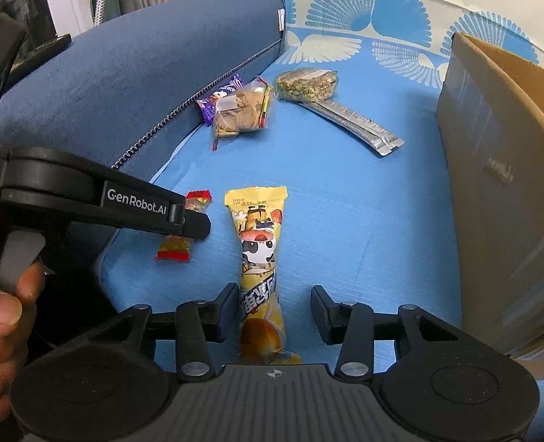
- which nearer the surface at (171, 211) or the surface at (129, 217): the surface at (129, 217)
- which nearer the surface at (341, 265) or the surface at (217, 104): the surface at (341, 265)
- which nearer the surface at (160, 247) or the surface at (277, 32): the surface at (160, 247)
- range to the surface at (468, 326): 0.13 m
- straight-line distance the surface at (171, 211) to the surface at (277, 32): 0.52 m
